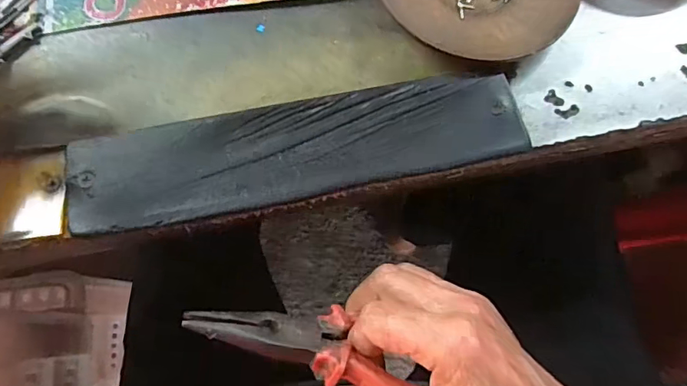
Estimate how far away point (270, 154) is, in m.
0.246
